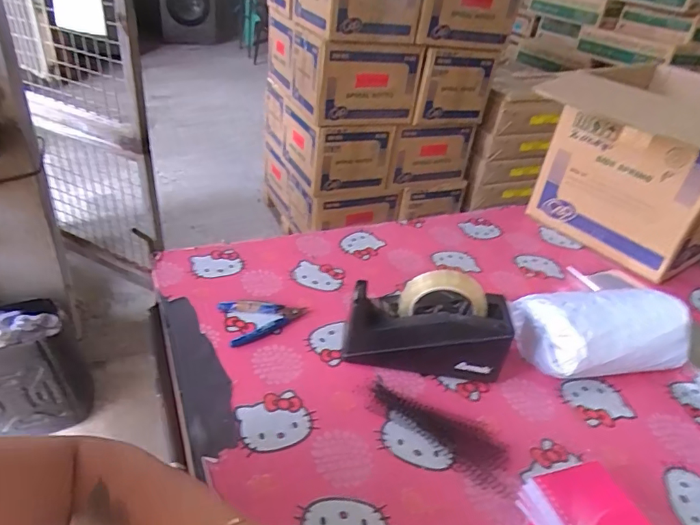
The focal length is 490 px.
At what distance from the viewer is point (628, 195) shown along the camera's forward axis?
89.9cm

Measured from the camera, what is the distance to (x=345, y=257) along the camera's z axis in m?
0.85

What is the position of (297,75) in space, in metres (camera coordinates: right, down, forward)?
(-0.241, -0.855, 2.220)

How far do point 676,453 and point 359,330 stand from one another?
39.7 centimetres

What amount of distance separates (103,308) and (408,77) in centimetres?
156.1

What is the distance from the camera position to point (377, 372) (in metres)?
0.62

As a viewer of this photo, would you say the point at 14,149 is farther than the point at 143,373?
No

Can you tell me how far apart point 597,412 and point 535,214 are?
521mm

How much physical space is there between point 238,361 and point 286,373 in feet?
0.21

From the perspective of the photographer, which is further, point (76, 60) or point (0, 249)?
point (76, 60)

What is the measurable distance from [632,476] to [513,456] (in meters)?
0.13

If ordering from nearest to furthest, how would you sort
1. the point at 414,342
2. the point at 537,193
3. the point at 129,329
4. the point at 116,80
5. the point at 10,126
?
1. the point at 414,342
2. the point at 537,193
3. the point at 10,126
4. the point at 116,80
5. the point at 129,329

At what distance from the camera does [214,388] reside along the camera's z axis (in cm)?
57.5

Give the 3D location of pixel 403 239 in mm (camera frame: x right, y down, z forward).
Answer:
(100, -43, 919)

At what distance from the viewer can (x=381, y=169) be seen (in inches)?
88.29

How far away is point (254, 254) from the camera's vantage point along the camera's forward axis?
2.696 feet

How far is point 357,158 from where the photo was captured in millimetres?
2163

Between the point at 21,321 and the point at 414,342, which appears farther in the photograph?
the point at 21,321

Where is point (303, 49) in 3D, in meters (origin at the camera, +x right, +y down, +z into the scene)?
(-0.195, -0.881, 2.014)

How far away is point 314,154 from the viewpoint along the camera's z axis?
81.48 inches

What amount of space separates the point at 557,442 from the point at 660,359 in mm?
183

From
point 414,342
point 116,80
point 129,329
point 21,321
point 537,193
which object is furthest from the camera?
point 129,329

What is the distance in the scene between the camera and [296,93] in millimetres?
2219
